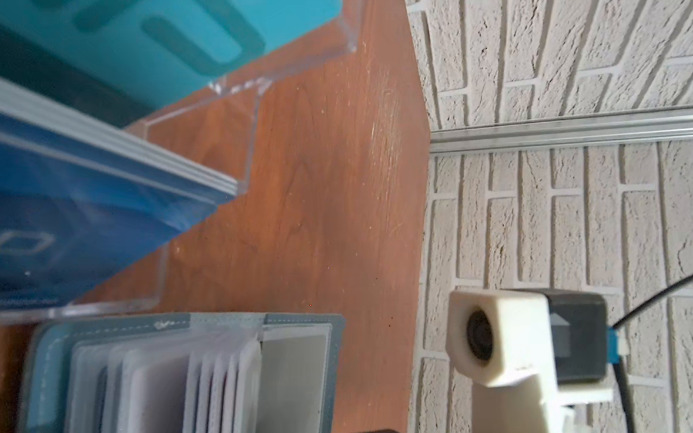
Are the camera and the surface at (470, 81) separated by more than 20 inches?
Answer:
Yes
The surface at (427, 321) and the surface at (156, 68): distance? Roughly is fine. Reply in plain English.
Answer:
The real-world distance between the surface at (427, 321) and the surface at (156, 68) is approximately 27 inches.
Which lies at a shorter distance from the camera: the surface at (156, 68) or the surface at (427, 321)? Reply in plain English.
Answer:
Looking at the surface at (156, 68) and the surface at (427, 321), the camera sits closer to the surface at (156, 68).
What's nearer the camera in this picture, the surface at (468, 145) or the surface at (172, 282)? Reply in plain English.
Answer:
Depth-wise, of the surface at (468, 145) and the surface at (172, 282), the nearer is the surface at (172, 282).
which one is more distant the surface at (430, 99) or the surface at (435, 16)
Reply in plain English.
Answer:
In terms of distance to the camera, between the surface at (430, 99) and the surface at (435, 16) the larger belongs to the surface at (430, 99).
